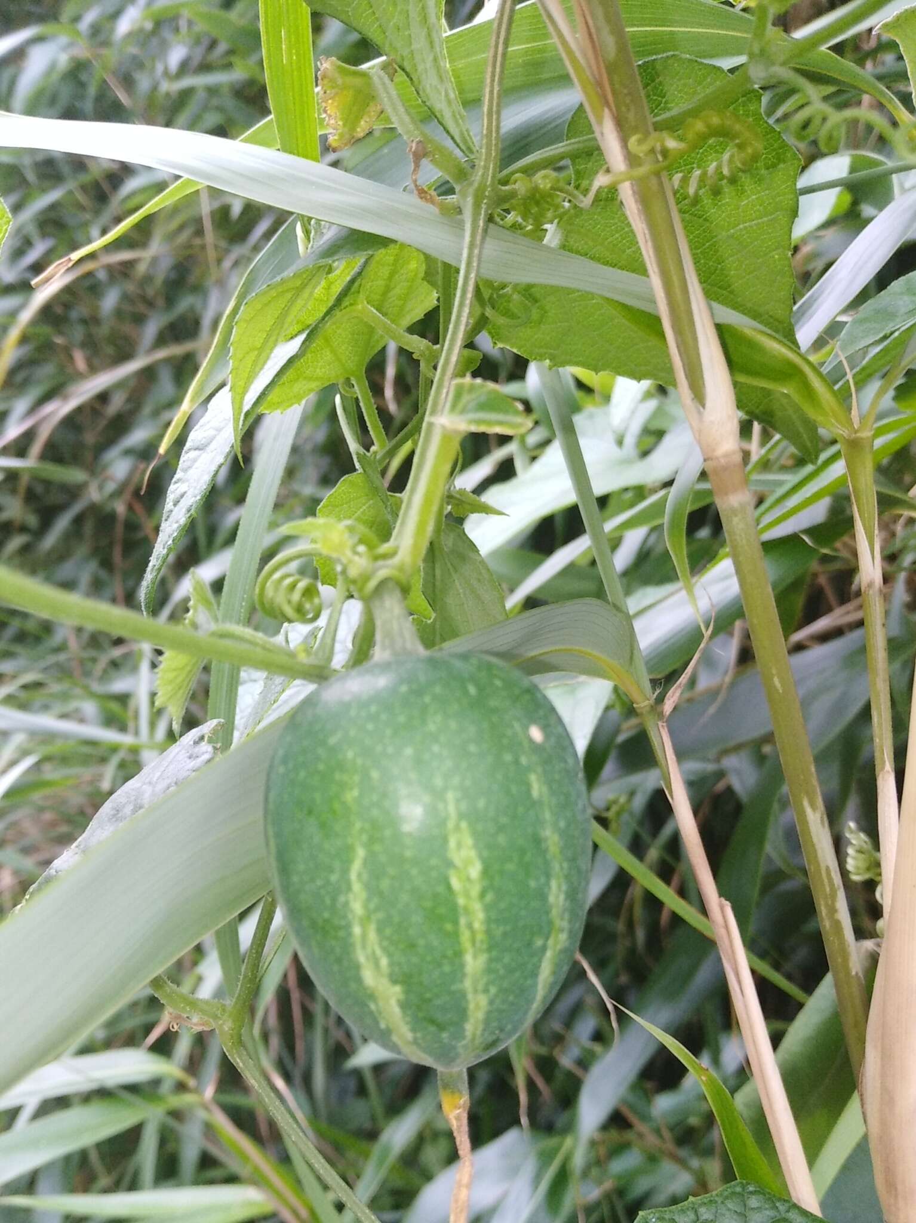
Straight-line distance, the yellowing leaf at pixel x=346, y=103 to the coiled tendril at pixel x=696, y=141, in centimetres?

Approximately 6.6 cm.

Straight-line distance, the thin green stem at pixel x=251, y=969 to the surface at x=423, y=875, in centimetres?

Approximately 8.3 cm.

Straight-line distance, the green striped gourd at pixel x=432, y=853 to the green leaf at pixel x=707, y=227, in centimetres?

Approximately 15.3 cm.

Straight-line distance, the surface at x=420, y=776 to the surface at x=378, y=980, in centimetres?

Approximately 3.0 cm.

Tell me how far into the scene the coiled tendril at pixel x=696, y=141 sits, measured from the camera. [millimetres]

265 mm from the camera.

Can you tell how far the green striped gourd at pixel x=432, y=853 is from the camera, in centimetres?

20.6 cm from the camera.

